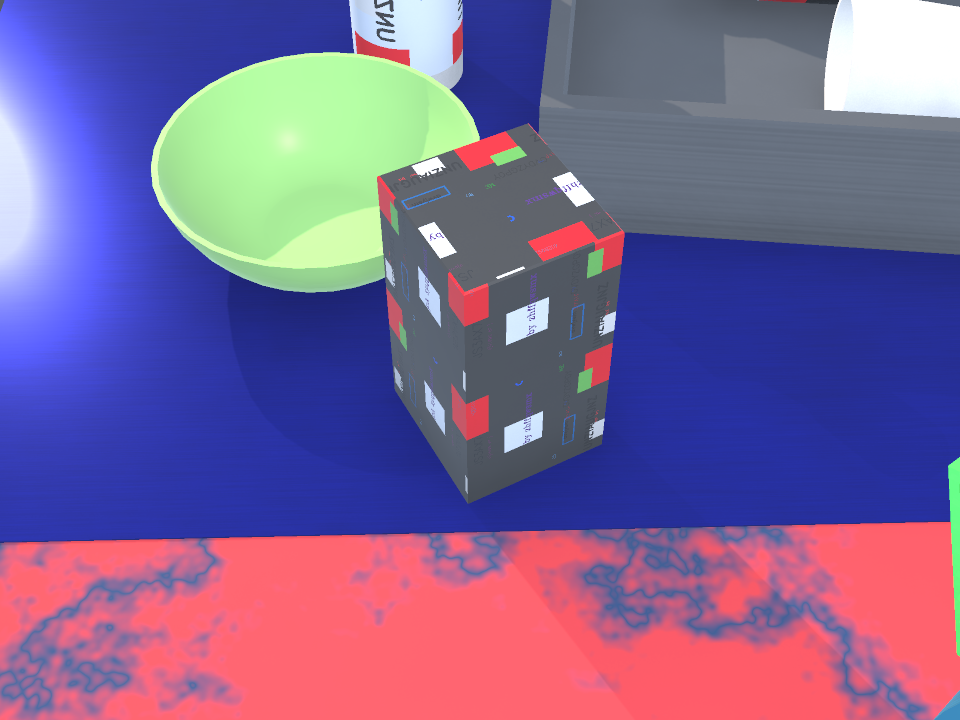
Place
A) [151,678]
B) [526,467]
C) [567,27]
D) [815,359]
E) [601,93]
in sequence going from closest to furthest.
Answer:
[151,678] → [526,467] → [815,359] → [567,27] → [601,93]

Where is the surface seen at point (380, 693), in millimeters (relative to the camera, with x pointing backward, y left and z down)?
(-493, 37, 125)

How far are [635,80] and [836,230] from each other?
6.11 inches

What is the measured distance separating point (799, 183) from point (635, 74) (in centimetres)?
15.0

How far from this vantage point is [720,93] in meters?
0.720

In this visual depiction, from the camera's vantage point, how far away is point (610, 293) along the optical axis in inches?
19.40

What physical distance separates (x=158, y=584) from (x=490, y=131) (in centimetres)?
30.9

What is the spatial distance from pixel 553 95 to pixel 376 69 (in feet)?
0.350

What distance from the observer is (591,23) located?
2.504ft

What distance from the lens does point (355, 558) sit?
0.532m

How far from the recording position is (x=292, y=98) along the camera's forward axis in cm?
67.1

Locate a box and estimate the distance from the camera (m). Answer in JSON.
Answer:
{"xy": [500, 307], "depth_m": 0.466}

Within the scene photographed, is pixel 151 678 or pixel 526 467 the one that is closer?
pixel 151 678

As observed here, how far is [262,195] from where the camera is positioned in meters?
0.664

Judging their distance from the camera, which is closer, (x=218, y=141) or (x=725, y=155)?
(x=725, y=155)

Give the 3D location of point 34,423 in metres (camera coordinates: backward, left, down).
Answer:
(-0.577, 0.196, 0.028)

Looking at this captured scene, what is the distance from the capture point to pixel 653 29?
0.759 metres

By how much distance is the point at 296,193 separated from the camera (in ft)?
2.190
